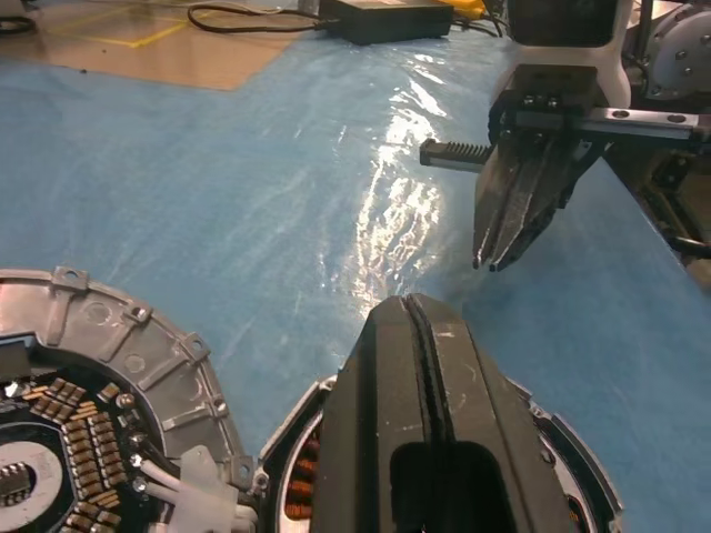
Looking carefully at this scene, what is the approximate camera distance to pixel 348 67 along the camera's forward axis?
1.595ft

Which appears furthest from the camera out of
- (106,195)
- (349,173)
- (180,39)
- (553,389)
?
(180,39)

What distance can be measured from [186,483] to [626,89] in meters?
0.233

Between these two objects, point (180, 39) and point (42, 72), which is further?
point (180, 39)

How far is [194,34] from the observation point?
21.07 inches

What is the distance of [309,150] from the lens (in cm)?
32.1

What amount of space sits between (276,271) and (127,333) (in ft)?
0.365

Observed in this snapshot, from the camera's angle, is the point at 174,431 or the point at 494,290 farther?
the point at 494,290

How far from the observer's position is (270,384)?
16.8cm

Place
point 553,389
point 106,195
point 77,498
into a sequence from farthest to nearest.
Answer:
point 106,195 → point 553,389 → point 77,498

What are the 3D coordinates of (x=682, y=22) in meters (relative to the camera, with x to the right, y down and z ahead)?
(0.165, -0.129, 0.222)

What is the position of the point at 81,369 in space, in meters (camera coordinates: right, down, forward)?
(-0.068, 0.024, 0.102)

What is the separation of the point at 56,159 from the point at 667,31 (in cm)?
37.1

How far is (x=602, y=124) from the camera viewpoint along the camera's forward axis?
18.0 cm

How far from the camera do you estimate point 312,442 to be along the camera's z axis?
0.399 ft

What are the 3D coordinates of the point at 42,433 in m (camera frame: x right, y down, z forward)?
(-0.069, 0.035, 0.091)

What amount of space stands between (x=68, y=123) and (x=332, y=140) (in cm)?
20.1

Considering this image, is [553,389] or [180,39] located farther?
[180,39]

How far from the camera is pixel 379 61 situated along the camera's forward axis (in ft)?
1.688

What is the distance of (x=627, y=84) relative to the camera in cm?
19.9

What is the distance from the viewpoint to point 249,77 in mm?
434

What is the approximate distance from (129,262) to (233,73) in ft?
0.989

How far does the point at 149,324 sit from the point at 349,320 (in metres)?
0.098
